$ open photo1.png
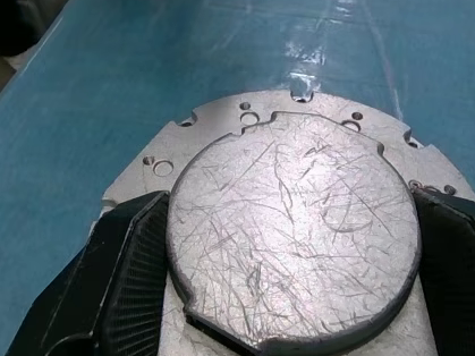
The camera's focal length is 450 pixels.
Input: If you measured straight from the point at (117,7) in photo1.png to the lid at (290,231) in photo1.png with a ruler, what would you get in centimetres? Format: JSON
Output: {"value_cm": 18.1}
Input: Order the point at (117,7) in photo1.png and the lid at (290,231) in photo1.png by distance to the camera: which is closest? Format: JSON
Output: {"value": "lid at (290,231) in photo1.png"}
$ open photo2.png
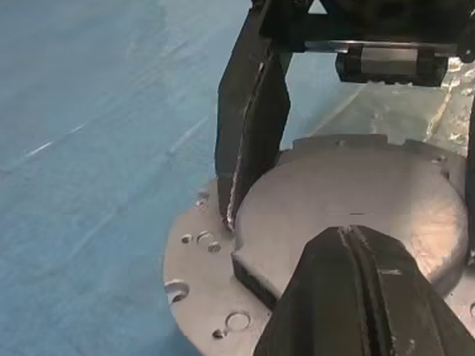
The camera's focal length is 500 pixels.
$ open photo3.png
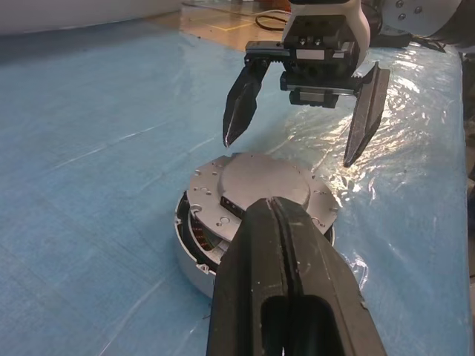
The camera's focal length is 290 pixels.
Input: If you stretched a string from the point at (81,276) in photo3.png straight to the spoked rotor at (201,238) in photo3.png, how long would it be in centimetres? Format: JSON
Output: {"value_cm": 8.3}
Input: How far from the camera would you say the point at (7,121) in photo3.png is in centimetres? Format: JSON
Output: {"value_cm": 30.2}
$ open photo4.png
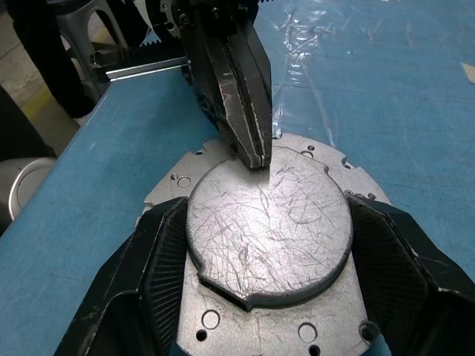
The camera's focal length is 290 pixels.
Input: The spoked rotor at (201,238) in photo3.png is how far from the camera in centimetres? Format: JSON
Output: {"value_cm": 15.0}
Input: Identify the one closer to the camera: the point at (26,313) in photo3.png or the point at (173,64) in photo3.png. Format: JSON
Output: {"value": "point at (26,313) in photo3.png"}
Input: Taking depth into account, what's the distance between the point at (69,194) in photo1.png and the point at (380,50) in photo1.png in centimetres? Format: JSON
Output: {"value_cm": 14.7}
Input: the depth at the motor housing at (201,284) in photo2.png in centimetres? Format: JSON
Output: {"value_cm": 11.8}
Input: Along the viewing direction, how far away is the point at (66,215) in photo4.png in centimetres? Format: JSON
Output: {"value_cm": 15.3}
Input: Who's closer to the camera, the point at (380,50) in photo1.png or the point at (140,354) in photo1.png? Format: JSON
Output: {"value": "point at (140,354) in photo1.png"}
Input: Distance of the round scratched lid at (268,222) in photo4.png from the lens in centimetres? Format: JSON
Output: {"value_cm": 8.9}
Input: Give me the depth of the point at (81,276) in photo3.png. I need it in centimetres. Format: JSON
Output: {"value_cm": 17.2}
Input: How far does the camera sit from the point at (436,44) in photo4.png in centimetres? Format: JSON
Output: {"value_cm": 26.0}
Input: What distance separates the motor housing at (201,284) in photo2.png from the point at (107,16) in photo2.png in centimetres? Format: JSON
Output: {"value_cm": 34.8}
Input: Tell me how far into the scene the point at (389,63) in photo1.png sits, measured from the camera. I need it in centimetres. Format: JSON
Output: {"value_cm": 19.7}
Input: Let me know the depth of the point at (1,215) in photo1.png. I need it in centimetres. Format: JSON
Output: {"value_cm": 15.3}
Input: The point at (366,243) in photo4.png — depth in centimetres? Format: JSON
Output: {"value_cm": 8.3}
